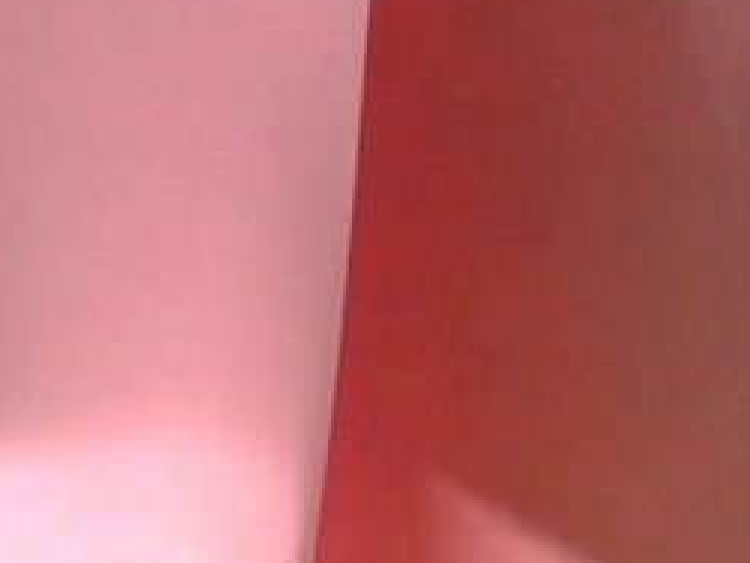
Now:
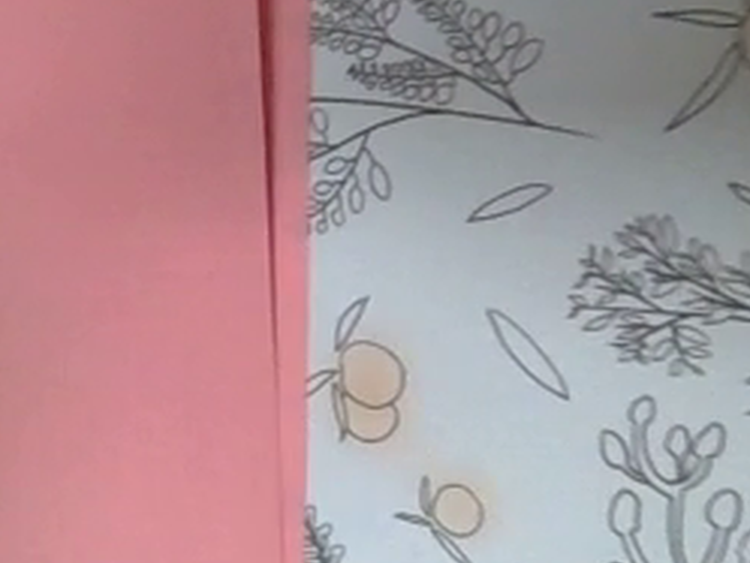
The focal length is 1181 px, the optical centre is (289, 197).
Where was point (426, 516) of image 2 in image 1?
out of view
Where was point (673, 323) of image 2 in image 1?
out of view
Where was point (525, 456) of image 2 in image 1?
out of view
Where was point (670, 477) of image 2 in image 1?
out of view
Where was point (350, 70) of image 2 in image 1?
out of view
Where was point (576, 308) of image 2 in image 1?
out of view
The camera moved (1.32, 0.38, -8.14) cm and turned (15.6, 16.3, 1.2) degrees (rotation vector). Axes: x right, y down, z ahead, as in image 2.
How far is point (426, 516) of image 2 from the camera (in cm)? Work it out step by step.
Same point in image 1: out of view, so can't triangulate
Depth by eye ≈ 15.3 cm
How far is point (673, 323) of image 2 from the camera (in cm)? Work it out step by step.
Same point in image 1: out of view, so can't triangulate
Depth by eye ≈ 13.6 cm
